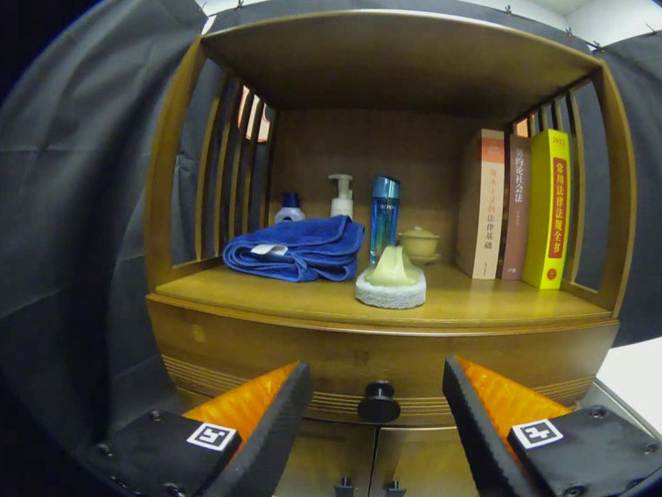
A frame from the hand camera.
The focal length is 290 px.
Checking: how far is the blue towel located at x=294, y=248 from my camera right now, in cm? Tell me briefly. Somewhere near 38.7 centimetres.
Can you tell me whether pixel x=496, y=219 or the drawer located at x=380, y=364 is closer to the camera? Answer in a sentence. The drawer located at x=380, y=364 is nearer.
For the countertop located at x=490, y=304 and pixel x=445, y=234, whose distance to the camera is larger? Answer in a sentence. Pixel x=445, y=234 is the farther one.
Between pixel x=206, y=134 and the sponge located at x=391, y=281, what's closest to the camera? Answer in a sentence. The sponge located at x=391, y=281 sits closer.
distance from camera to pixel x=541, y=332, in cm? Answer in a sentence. I'd say 21.4 centimetres.
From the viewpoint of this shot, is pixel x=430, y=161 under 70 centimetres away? Yep.
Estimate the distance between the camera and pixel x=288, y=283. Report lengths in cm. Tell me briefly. About 35.8 centimetres from the camera.
